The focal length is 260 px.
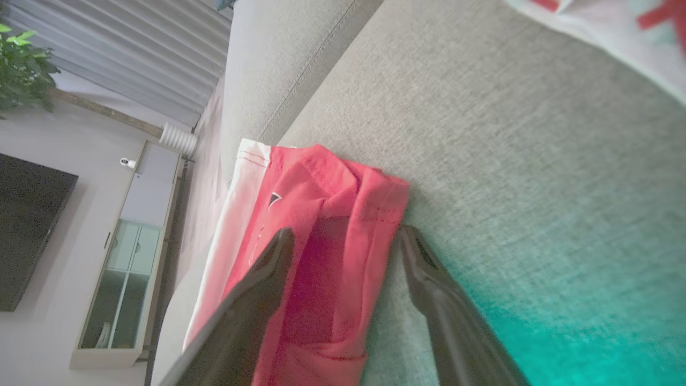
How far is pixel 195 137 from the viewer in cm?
308.8

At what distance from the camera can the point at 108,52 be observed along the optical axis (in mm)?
2818

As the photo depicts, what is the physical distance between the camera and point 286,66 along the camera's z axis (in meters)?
0.401

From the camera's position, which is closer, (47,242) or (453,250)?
(453,250)

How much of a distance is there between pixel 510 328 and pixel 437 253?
3.0 cm

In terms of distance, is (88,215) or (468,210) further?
(88,215)

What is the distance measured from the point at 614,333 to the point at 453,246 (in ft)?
0.139

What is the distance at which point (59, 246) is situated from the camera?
1890 mm

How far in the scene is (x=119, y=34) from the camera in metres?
2.727

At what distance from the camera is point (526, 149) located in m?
0.078

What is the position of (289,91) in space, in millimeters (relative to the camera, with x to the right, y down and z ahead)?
(-83, -190, 408)

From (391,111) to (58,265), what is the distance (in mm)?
2721

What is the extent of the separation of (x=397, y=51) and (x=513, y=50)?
2.68 inches

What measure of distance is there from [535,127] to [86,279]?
271.8 cm

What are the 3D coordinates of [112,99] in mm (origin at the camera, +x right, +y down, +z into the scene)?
(-2683, -1338, 2970)

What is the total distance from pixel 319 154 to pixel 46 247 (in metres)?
2.765

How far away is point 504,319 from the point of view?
7.2 cm

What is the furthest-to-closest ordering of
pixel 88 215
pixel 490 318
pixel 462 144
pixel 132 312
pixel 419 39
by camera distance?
1. pixel 88 215
2. pixel 132 312
3. pixel 419 39
4. pixel 462 144
5. pixel 490 318

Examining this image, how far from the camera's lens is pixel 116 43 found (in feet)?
9.105

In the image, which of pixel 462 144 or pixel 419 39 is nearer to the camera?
pixel 462 144

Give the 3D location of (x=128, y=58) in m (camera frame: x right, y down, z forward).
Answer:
(-2.453, -1.788, 2.909)

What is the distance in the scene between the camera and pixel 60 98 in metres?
2.471

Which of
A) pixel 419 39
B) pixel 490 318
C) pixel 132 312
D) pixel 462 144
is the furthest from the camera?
pixel 132 312
